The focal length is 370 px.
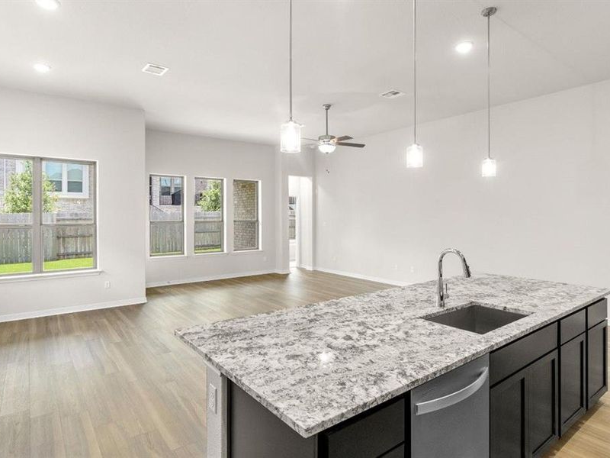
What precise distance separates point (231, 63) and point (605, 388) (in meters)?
4.44

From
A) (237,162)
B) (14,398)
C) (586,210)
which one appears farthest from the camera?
(237,162)

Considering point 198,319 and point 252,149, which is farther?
point 252,149

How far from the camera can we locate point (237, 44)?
11.8 ft

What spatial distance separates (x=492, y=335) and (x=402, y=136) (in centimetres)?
612

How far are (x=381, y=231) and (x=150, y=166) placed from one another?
191 inches

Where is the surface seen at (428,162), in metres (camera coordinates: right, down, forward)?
(2.27, -1.23, 6.84)

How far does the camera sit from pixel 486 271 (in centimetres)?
601

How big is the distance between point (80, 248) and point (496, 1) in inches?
232

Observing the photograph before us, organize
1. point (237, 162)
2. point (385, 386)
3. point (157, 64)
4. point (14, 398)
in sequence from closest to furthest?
point (385, 386), point (14, 398), point (157, 64), point (237, 162)

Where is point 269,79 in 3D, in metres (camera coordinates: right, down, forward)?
(-0.44, -1.85, 4.54)

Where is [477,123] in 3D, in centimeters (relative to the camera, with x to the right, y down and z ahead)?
(281, -172, 605)

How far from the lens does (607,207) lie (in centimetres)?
476

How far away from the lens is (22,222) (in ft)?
16.5

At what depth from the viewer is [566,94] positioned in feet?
16.6

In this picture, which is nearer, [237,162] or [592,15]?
[592,15]

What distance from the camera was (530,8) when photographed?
3.04 m

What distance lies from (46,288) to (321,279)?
5006mm

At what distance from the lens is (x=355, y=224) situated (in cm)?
830

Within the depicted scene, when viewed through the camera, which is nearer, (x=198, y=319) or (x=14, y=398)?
(x=14, y=398)

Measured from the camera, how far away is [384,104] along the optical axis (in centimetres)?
565

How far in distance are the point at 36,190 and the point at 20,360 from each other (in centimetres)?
263

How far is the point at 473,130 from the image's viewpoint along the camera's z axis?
612 centimetres
